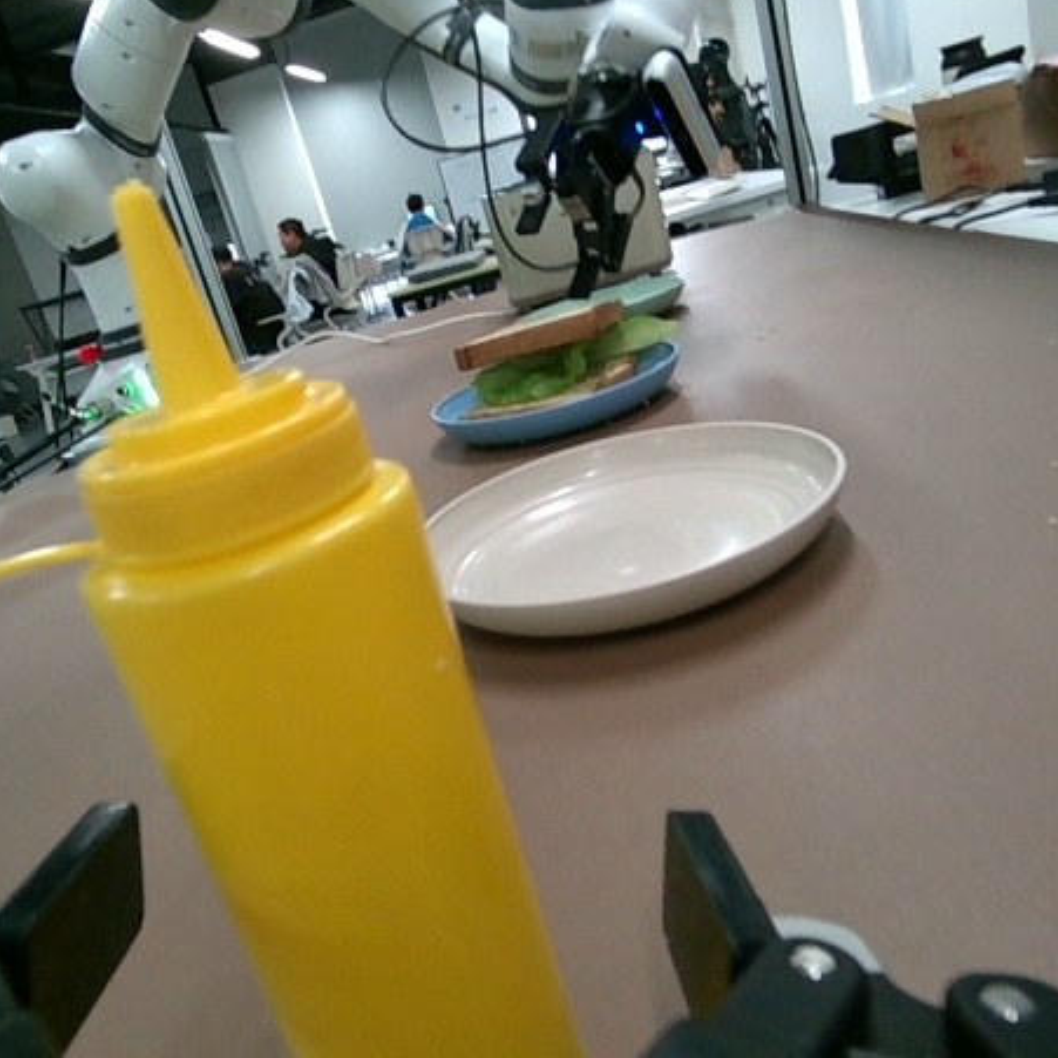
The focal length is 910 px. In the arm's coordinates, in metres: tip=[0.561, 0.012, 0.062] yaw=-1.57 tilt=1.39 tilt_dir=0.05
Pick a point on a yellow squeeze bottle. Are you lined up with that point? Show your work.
Yellow squeeze bottle: pixel (301, 707)
Spot straight below the gripper: (410, 829)
Offset right in the image ≈ -0.002 m
Offset up in the image ≈ -0.022 m (as if seen from straight overhead; perspective puts the point's pixel above the landing spot)
Image right, in the arm's axes = (cos(yaw), sin(yaw)) = (cos(-1.57), sin(-1.57)) = (0.001, -1.000)
Image up, in the arm's axes = (-sin(yaw), cos(yaw)) = (1.000, 0.001)
Move = offset right * image right + offset up * image up = -0.002 * (0.001, -1.000) + (-0.022) * (1.000, 0.001) = (-0.022, 0.002) m
New position = tip + move = (0.561, 0.012) + (-0.022, 0.002) = (0.539, 0.014) m
Distance to move = sqrt((-0.022)^2 + 0.002^2) = 0.022 m
Lined up (within 0.02 m)? 0.022 >= 0.02, so no
